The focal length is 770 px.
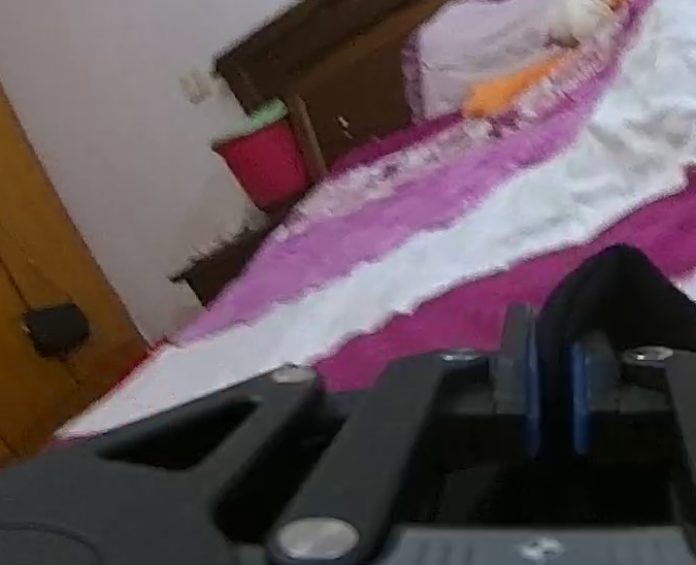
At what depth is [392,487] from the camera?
70 mm

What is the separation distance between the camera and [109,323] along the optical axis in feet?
9.152

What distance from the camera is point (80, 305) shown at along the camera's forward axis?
270.0cm

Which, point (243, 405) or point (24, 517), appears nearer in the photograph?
point (24, 517)

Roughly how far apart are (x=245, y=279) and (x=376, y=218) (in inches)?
12.34

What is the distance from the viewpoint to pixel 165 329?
2878 mm

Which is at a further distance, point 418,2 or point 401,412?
point 418,2

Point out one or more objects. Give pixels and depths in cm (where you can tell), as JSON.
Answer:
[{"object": "red bin", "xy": [264, 158], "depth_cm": 217.0}, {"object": "black garment", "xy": [621, 297]}]

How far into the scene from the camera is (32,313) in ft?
8.072

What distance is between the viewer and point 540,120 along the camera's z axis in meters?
1.152

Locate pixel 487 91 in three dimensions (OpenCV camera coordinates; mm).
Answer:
(283, -393, 1527)

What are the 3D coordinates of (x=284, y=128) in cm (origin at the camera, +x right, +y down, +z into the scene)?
(-19.0, -43.4, 217.9)

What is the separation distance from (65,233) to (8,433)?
0.831 m

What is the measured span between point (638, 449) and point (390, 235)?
1017 mm

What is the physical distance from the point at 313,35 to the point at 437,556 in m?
2.216

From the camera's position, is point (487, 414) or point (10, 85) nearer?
point (487, 414)

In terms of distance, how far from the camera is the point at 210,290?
2206mm

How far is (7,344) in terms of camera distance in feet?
7.777
